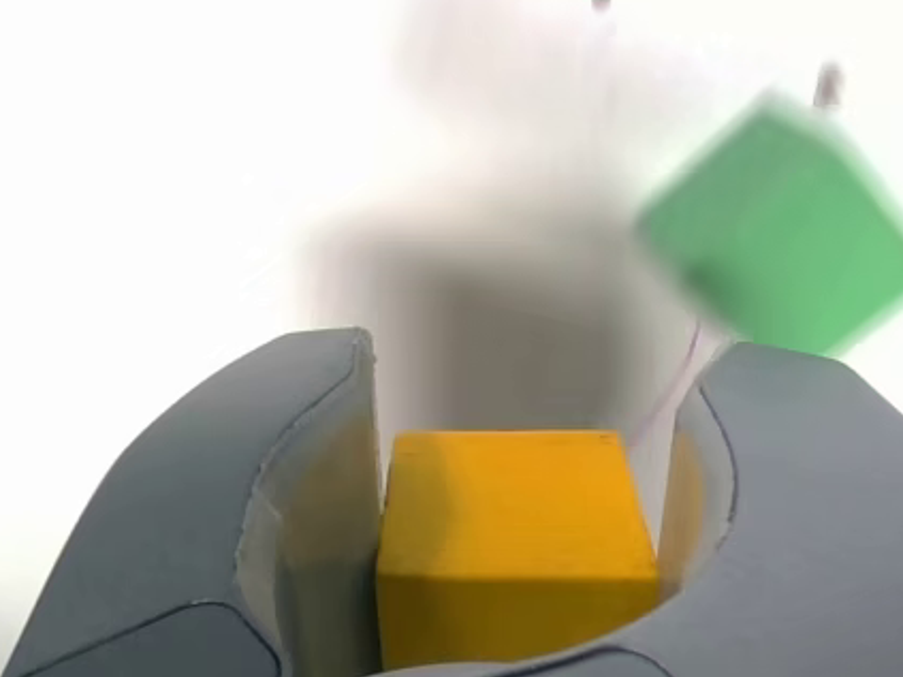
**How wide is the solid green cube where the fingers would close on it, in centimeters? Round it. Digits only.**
5

